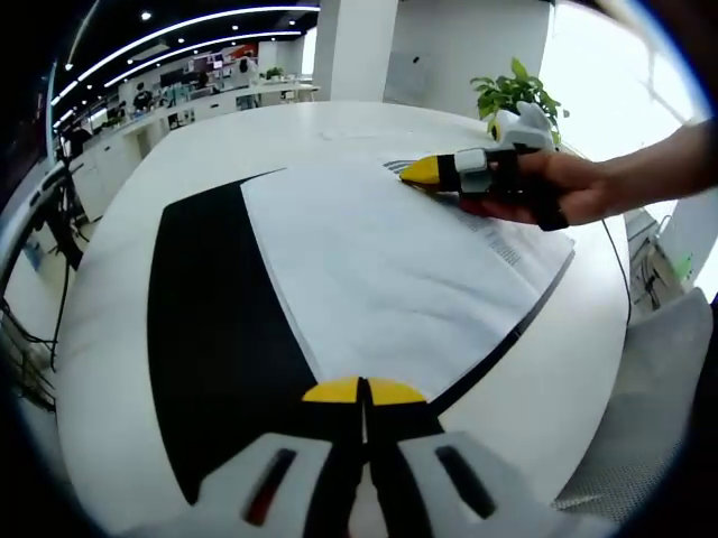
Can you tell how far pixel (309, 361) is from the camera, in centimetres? It's about 12.7 centimetres away.
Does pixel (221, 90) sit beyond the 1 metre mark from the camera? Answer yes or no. Yes
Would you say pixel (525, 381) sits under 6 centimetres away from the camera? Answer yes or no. No
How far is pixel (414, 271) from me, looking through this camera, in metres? Roughly 0.179 metres.
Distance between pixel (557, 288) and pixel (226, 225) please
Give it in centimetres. The distance is about 35.6 centimetres.
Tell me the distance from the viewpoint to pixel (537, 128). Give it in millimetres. About 161 millimetres from the camera.
